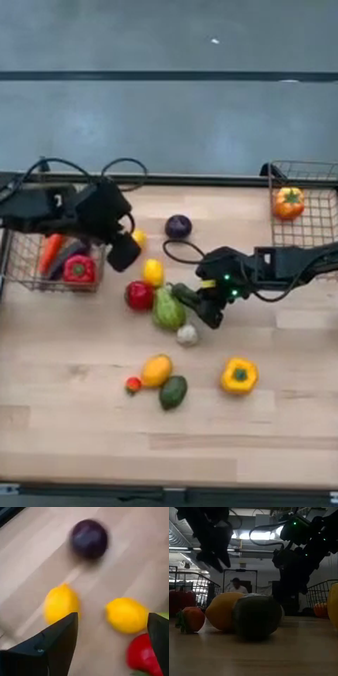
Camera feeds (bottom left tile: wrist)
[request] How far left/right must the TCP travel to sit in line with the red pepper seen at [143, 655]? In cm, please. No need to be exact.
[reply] It comes to 5 cm right.
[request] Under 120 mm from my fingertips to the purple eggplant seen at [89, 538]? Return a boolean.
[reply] false
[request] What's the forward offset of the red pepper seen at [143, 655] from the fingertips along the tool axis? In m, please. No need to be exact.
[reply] The red pepper seen at [143, 655] is 0.07 m ahead.
